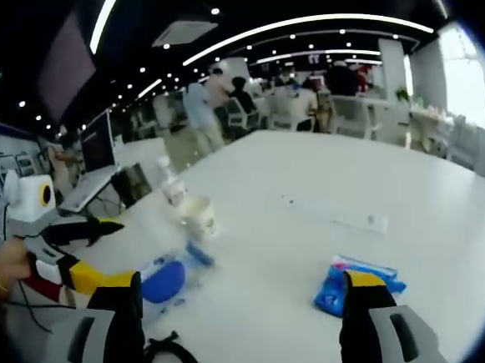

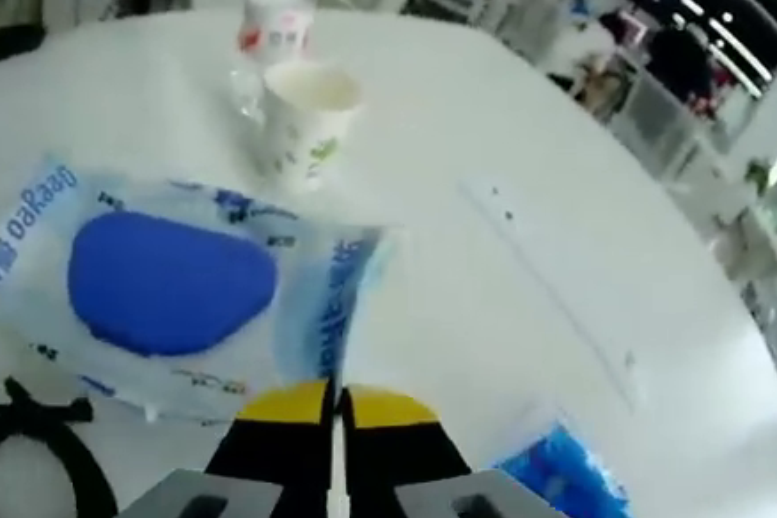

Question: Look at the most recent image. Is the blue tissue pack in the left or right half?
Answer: left

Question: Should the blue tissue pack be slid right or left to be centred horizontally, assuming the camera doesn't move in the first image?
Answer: left

